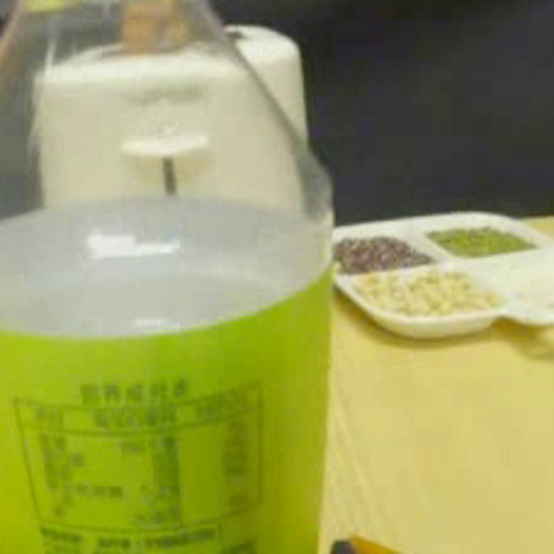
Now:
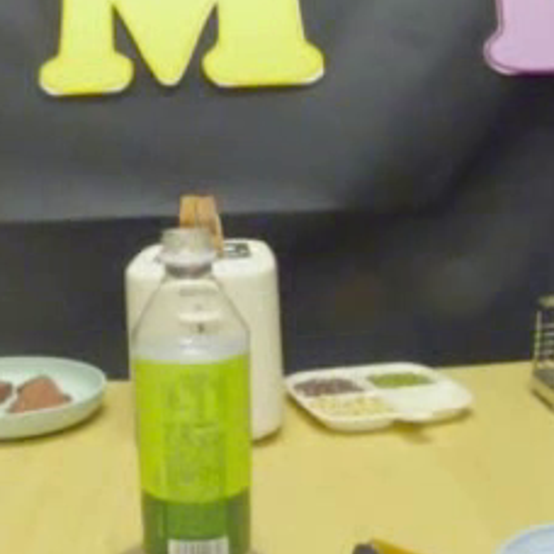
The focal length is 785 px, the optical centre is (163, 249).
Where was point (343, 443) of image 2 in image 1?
[421, 359]
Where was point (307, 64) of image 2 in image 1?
out of view
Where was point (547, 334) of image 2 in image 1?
out of view
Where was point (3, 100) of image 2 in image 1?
out of view
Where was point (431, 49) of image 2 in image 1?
out of view
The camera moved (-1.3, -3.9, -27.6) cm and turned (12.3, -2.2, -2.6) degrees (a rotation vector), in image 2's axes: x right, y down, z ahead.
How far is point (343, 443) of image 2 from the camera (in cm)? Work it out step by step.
Match in image 1: (421, 359)
Lens distortion: too large to triangulate
Depth ≈ 61.4 cm
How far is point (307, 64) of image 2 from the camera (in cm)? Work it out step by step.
Match in image 1: out of view, so can't triangulate
Depth ≈ 88.2 cm
